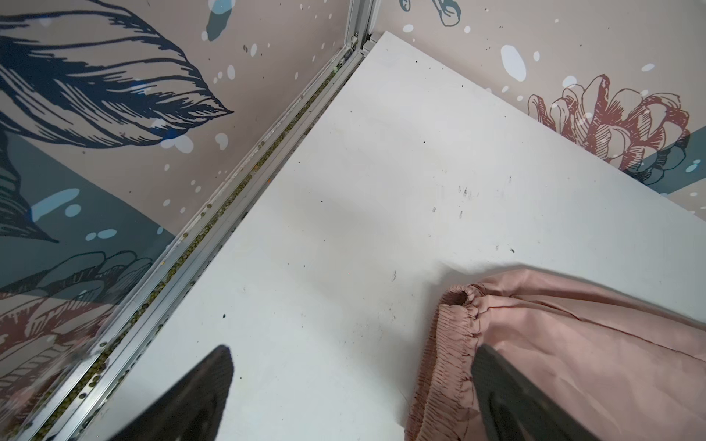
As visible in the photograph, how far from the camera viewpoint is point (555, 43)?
1.237 ft

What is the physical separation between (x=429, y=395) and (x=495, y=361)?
0.184m

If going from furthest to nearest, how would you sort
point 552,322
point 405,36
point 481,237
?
point 405,36 > point 481,237 > point 552,322

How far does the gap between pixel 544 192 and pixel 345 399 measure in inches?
15.80

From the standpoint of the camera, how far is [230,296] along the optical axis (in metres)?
0.259

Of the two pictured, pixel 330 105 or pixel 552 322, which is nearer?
pixel 552 322

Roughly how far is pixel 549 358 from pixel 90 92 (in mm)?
421

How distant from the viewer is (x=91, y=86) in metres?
0.160

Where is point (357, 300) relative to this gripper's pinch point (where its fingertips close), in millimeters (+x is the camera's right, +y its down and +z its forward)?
(7, 40, 188)

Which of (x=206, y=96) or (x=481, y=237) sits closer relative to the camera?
(x=206, y=96)

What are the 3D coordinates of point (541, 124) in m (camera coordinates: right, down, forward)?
(0.344, -0.152, 0.448)

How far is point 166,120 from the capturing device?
0.222 metres

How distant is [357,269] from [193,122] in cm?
22.8

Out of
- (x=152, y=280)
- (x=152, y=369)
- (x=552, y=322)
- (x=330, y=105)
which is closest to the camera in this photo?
(x=152, y=369)

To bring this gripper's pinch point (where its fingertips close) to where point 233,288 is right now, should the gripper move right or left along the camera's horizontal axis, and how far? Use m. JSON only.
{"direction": "left", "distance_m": 0.124}

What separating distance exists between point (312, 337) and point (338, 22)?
1.506 ft

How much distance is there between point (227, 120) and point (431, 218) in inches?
11.10

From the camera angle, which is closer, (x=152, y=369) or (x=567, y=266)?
(x=152, y=369)

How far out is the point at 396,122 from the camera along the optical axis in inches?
15.14

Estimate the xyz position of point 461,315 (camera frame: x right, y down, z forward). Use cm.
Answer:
(11.3, 9.7, 25.5)

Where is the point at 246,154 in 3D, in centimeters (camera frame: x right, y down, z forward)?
(-15.5, -8.3, 36.9)

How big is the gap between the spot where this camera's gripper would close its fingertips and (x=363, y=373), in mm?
195

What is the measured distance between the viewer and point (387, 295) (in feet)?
0.955

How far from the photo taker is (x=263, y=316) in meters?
0.259

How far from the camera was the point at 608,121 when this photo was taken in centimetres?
41.7

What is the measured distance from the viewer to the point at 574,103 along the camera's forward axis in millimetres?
419

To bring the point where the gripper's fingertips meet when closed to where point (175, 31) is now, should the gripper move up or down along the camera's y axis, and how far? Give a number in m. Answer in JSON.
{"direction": "up", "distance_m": 0.184}
